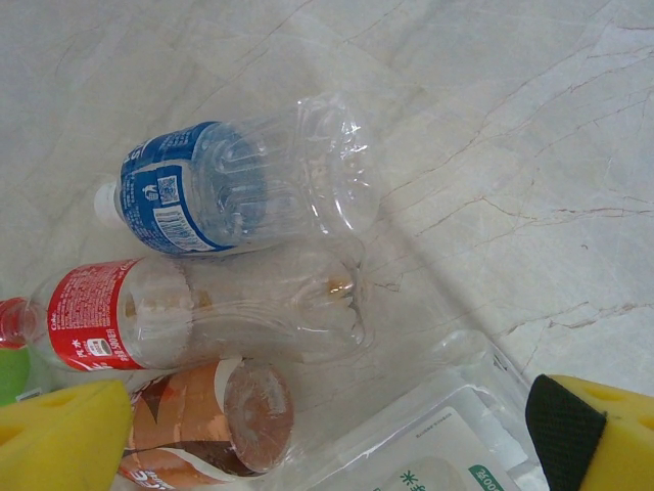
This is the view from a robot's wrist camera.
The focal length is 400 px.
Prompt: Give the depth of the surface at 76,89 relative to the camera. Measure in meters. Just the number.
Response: 0.274

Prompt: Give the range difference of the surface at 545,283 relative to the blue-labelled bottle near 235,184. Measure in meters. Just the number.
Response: 0.026

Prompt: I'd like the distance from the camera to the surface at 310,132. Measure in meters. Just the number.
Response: 0.156

